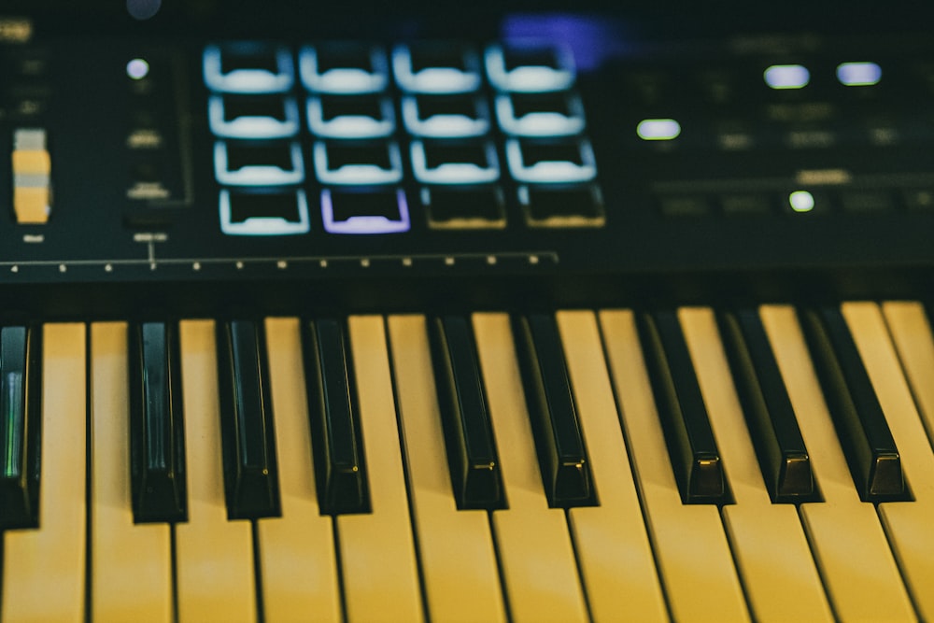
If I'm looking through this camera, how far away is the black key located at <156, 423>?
Depth: 53.0cm.
